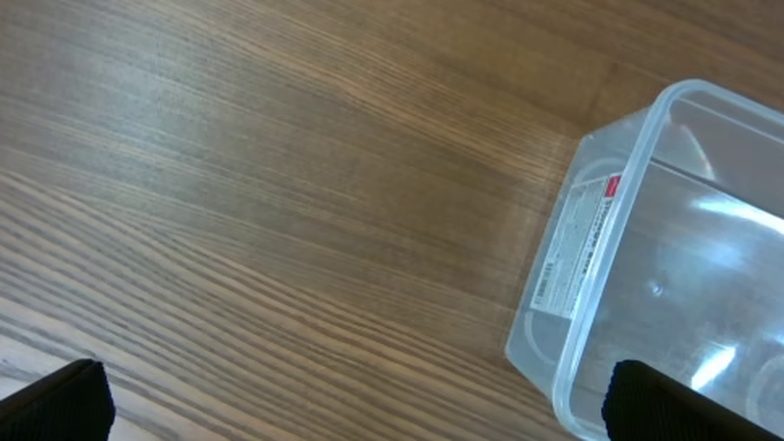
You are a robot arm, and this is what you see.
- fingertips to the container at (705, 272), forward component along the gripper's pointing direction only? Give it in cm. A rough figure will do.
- 23 centimeters
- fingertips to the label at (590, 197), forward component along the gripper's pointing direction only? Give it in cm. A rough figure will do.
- 18 centimeters
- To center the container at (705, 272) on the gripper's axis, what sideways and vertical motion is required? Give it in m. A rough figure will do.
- 0.24 meters to the right and 0.13 meters down
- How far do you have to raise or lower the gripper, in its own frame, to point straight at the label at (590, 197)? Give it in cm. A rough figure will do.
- 5 centimeters down
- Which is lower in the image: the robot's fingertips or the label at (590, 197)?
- the robot's fingertips
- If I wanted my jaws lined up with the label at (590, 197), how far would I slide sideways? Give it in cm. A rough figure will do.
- 12 centimeters to the right
